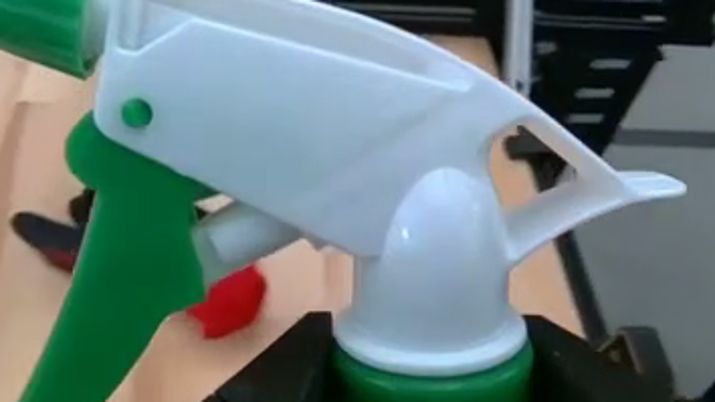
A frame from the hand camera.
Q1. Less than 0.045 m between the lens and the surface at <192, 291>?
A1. no

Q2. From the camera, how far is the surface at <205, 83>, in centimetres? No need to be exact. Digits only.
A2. 8

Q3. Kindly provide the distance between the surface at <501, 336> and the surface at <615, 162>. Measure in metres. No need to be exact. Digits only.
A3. 1.95

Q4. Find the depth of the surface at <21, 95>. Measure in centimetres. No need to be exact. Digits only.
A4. 62

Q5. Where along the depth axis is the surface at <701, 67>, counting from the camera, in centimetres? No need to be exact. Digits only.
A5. 226

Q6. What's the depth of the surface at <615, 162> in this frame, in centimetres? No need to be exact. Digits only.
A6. 189

